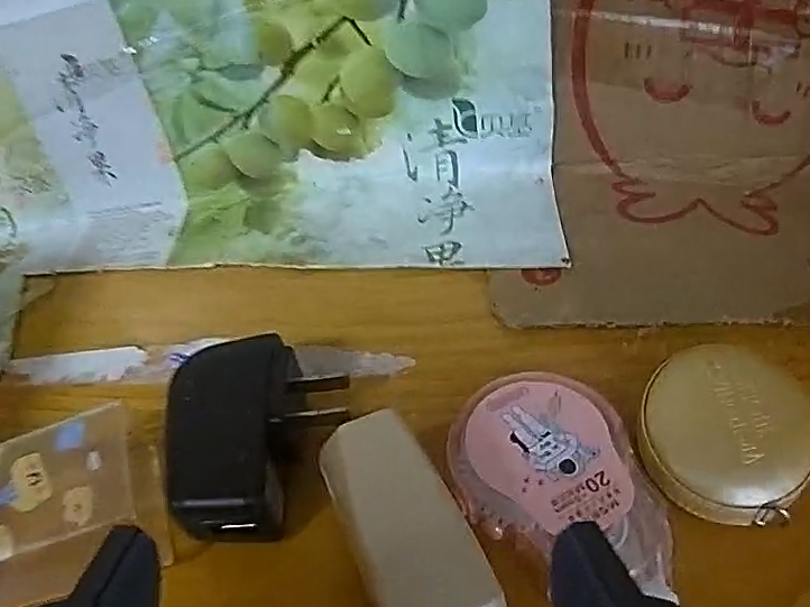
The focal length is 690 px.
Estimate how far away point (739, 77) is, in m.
0.22
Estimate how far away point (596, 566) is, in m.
0.10
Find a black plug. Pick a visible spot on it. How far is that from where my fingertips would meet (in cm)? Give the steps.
Where the fingertips would meet: pixel (362, 541), depth ≈ 12.9 cm
Black plug: pixel (238, 403), depth ≈ 18.7 cm
Forward = object depth - fingertip depth = 18.7 - 12.9 = 5.8 cm
Right of the fingertips ≈ -3.4 cm
Down from the fingertips ≈ -2.2 cm
Total distance = √(forward² + right² + down²) = √(5.8² + (-3.4)² + (-2.2)²) = 7.1 cm
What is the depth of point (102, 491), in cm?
16.8
